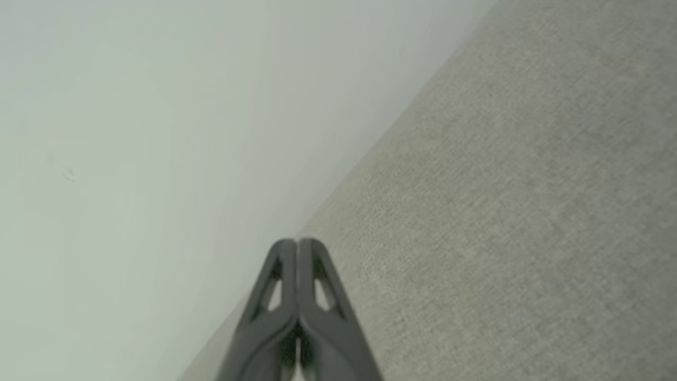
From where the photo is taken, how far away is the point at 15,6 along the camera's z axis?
0.488 metres

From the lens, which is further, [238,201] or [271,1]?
[238,201]

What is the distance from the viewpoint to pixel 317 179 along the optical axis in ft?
2.080

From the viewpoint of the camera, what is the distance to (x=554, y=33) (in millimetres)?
274

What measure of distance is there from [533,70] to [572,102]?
0.047 metres

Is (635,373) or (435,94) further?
(435,94)

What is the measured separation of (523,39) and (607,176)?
5.46 inches

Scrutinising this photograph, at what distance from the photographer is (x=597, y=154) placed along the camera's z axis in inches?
7.92

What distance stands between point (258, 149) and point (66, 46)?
10.18 inches

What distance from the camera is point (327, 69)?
567 millimetres

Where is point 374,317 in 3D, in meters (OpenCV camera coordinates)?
(0.021, 0.076, 0.267)

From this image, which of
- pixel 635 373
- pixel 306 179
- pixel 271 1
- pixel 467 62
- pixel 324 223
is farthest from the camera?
pixel 306 179

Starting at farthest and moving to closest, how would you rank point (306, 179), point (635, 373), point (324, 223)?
1. point (306, 179)
2. point (324, 223)
3. point (635, 373)

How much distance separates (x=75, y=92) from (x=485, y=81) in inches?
19.07

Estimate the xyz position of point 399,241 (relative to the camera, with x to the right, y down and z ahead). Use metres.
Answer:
(0.038, 0.032, 0.291)

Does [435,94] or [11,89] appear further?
[11,89]

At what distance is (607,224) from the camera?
0.180 metres

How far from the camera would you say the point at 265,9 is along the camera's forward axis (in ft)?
1.732

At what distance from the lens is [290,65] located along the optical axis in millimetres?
559

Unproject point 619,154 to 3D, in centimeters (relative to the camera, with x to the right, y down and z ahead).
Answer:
(11.2, -1.4, 19.3)

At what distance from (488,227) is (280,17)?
0.400m

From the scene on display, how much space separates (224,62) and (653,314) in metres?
0.503

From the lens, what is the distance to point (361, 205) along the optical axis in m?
0.367
